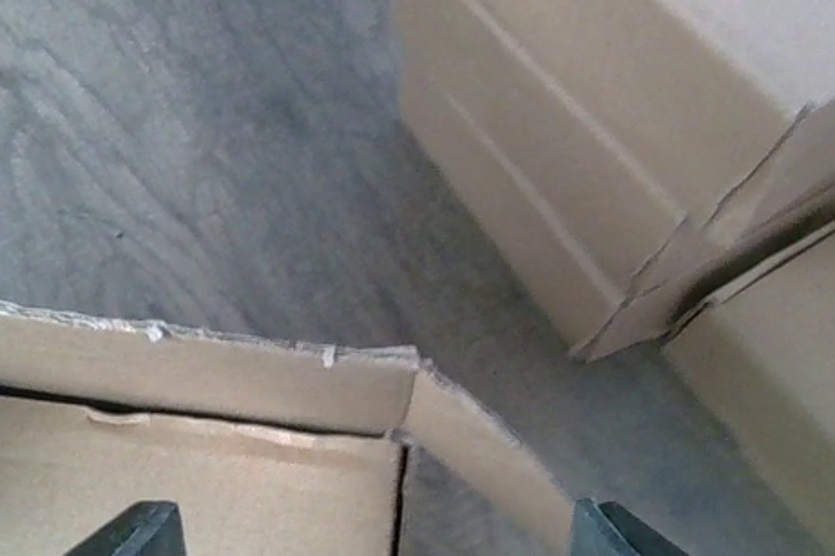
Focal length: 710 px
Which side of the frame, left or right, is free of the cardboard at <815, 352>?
left
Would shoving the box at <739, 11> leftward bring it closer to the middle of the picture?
yes
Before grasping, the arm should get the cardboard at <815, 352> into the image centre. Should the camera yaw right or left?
right
